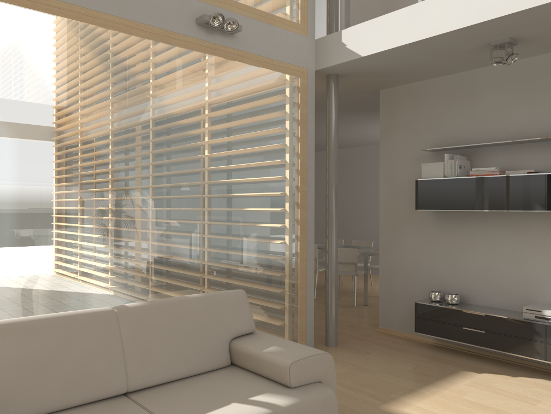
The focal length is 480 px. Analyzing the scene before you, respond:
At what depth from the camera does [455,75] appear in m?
4.77

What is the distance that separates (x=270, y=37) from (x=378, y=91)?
1.73 meters

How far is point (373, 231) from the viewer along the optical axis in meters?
10.2

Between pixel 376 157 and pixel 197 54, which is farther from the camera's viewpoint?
pixel 376 157

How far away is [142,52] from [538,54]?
3.31 meters

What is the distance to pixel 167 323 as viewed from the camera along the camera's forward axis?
269 cm

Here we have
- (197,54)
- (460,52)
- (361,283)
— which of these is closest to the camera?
(197,54)

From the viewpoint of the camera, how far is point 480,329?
14.0 ft

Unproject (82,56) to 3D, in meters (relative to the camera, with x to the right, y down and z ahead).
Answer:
(-1.28, -1.00, 3.22)

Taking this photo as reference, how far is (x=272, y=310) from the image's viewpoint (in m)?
4.34

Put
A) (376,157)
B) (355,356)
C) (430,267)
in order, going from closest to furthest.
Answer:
(355,356), (430,267), (376,157)

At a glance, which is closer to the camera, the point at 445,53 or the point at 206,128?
the point at 206,128

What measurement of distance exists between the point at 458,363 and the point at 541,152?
6.49 feet

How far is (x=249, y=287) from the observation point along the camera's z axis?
13.6 ft

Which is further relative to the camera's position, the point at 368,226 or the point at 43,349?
the point at 368,226

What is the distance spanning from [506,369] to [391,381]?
1099mm

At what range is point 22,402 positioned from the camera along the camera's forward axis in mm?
2127

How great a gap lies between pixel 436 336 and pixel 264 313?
1.68 meters

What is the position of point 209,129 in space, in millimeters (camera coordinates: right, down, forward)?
(-530, -618, 3887)

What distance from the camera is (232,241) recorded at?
13.3ft

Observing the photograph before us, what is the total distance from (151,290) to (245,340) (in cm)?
99

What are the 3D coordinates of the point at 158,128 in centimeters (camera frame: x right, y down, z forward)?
(-87, -58, 359)

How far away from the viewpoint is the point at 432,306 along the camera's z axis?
182 inches
